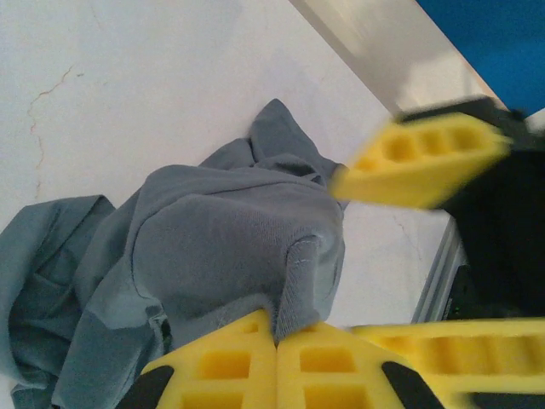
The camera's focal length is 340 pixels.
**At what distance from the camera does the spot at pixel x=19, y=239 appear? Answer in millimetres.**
246 millimetres.

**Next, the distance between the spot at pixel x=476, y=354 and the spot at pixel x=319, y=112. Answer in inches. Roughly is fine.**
18 inches.

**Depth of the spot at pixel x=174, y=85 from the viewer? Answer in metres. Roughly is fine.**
0.39 metres.

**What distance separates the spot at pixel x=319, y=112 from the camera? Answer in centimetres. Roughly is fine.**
51 centimetres.

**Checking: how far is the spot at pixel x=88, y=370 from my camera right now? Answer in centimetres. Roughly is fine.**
23 centimetres.

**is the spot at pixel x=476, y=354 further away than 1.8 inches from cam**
Yes.

